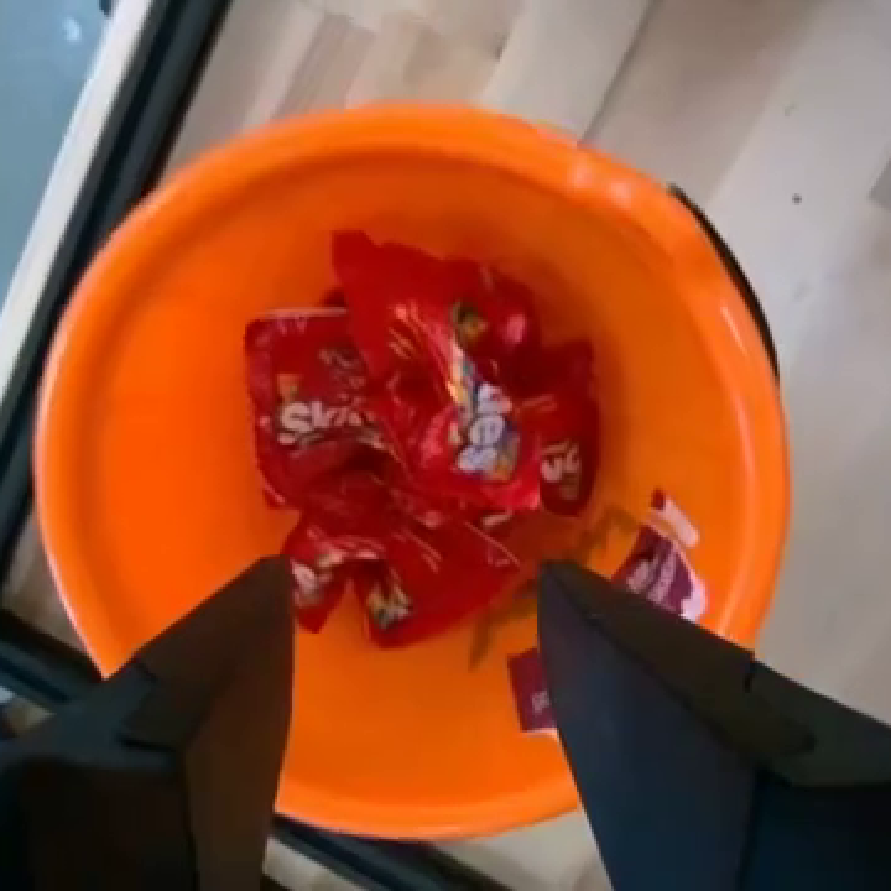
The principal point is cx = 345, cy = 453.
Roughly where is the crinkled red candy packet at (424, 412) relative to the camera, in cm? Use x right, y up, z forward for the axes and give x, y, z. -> (2.2, 1.2, 22.3)
